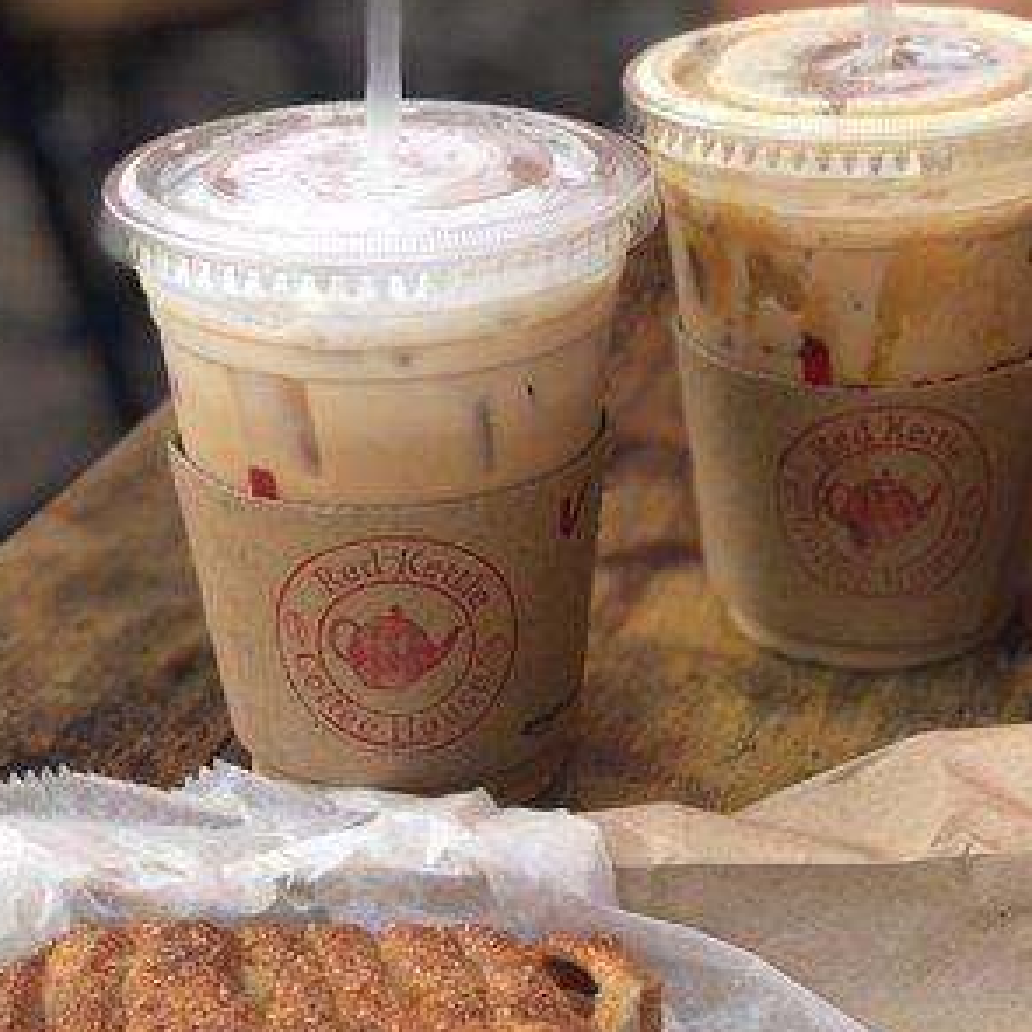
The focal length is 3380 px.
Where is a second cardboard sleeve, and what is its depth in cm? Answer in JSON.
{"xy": [865, 505], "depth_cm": 69.3}
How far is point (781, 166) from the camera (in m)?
0.656
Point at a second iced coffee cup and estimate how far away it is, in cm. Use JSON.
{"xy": [393, 425], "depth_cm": 61.5}
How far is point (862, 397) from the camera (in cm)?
67.4
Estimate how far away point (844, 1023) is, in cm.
58.0
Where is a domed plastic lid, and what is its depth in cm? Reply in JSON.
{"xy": [383, 208], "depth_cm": 60.7}
